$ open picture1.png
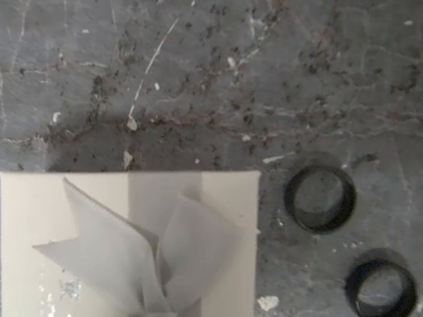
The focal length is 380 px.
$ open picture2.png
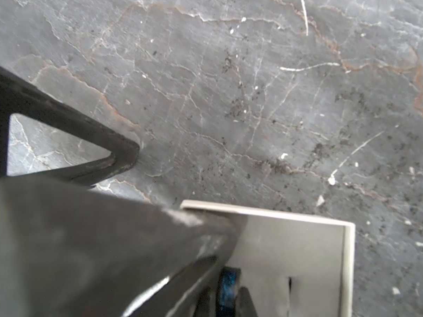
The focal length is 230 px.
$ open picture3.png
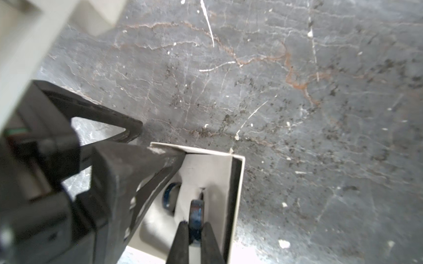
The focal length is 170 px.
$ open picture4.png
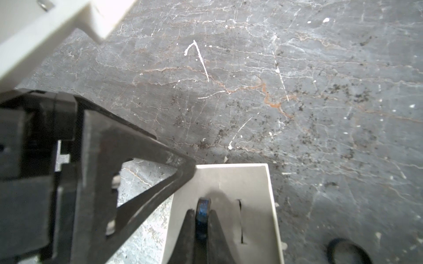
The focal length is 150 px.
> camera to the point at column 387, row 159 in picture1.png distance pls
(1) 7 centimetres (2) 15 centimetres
2
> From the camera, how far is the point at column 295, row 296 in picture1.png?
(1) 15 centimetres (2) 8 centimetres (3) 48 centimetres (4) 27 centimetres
1
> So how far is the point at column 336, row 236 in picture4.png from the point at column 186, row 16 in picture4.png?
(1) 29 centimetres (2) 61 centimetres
1
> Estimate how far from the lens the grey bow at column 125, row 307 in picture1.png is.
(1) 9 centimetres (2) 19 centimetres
1
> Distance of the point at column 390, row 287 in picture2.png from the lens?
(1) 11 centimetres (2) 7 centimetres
1
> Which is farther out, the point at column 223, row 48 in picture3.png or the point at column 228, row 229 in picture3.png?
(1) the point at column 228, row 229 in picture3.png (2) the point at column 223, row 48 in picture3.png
2
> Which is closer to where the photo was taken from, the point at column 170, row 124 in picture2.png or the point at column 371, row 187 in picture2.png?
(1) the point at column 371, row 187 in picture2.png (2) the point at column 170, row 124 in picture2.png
1
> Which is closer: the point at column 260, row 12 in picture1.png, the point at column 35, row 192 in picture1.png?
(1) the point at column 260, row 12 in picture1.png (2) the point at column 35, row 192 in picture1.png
2
